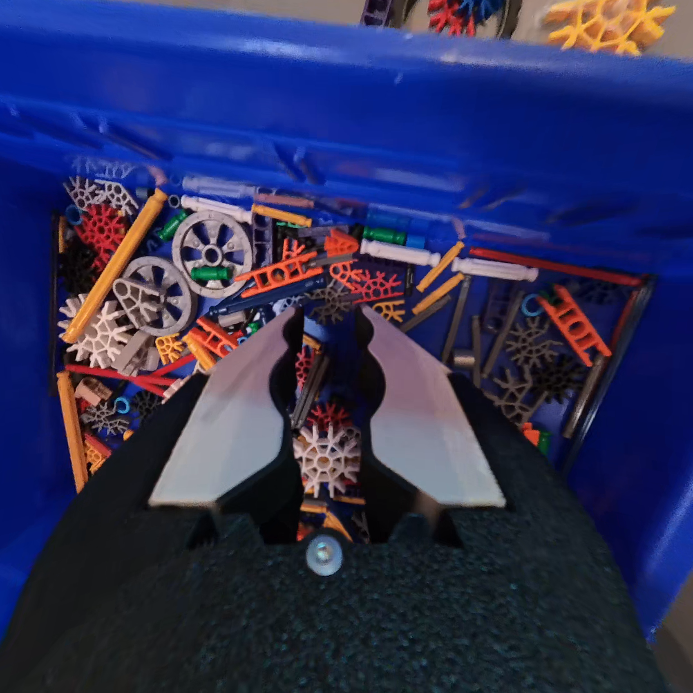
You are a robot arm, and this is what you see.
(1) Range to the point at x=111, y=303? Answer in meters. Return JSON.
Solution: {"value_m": 0.155}
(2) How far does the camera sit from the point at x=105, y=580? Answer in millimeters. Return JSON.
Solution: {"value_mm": 50}
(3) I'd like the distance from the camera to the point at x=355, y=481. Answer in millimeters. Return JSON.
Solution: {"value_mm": 172}
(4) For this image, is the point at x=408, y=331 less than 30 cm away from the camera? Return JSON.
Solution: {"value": true}
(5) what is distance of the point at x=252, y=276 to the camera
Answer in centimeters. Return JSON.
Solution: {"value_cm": 14.5}
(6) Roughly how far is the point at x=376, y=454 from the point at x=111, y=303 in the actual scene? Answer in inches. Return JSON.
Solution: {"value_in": 6.0}
